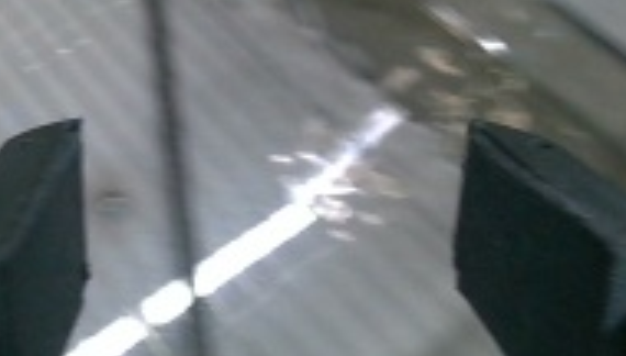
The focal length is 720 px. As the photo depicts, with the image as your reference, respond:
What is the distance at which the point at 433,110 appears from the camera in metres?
0.203

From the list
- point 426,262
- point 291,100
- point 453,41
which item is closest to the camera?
point 453,41

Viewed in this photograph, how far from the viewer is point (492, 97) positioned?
17.9cm

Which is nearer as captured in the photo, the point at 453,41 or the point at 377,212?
the point at 453,41

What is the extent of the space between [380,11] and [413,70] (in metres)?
0.019

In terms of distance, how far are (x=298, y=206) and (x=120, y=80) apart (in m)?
0.075

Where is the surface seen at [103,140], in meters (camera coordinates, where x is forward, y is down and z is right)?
(0.227, -0.012, -0.068)

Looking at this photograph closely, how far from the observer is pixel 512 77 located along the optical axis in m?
0.168

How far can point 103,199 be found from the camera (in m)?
0.218

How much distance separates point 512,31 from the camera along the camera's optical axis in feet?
0.603

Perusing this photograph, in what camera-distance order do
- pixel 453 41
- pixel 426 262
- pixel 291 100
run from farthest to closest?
pixel 291 100 → pixel 426 262 → pixel 453 41

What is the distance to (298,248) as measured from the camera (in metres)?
0.219

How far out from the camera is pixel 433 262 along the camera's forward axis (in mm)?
222

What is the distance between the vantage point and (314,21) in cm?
21.5

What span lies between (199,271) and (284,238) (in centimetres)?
2.8

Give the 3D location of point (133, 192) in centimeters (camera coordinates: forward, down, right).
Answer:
(22.0, 0.5, -5.6)

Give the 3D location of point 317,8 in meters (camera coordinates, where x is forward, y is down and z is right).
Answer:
(0.209, -0.050, 0.001)

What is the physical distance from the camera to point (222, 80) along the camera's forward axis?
0.797 feet

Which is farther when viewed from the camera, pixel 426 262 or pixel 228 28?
pixel 228 28

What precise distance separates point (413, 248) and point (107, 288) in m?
0.092

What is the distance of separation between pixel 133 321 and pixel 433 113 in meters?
0.103

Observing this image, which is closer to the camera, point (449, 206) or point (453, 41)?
point (453, 41)

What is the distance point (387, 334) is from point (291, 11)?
100 mm
